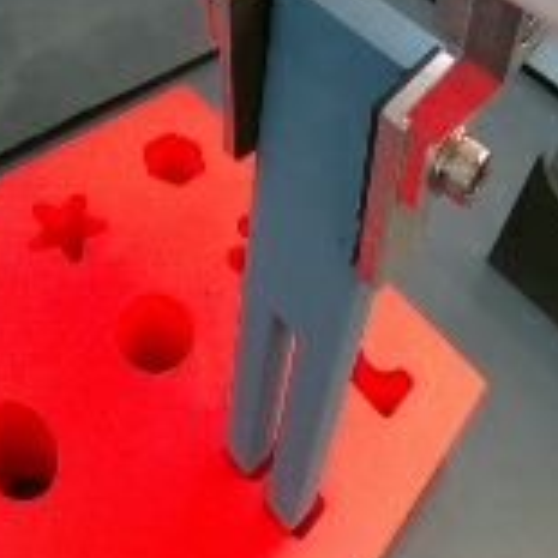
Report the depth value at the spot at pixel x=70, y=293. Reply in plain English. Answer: That's 259 millimeters.
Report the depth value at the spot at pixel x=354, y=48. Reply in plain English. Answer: That's 120 millimeters.
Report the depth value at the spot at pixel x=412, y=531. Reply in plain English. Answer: That's 286 millimeters.
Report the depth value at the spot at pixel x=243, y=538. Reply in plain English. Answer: That's 215 millimeters.
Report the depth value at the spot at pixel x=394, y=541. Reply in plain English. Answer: That's 281 millimeters.
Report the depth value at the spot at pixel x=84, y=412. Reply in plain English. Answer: That's 229 millimeters.
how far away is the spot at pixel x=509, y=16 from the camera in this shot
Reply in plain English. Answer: The depth is 87 millimeters.
